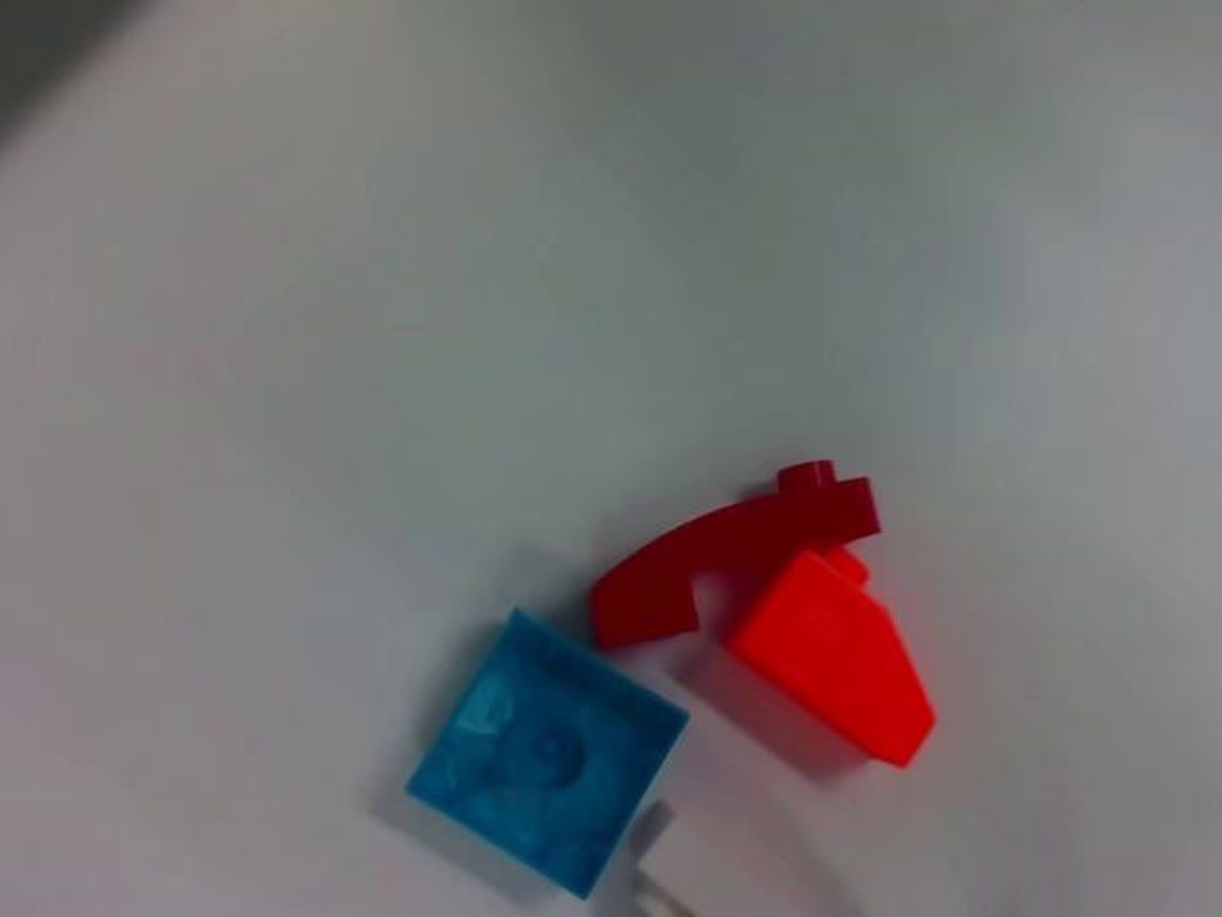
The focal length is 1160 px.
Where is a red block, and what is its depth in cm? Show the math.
Position in the image: (816, 639)
Edge pixels: (766, 596), (932, 725)
Size in pixels = √((932 - 766)² + (725 - 596)²) = 210 px
True size ≈ 3.1 cm
Depth = focal length · true size / size in pixels = 1160 · 3.1 / 210 = 17.1 cm
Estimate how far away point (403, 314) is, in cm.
19.2
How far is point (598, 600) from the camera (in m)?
0.178
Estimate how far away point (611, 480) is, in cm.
19.0
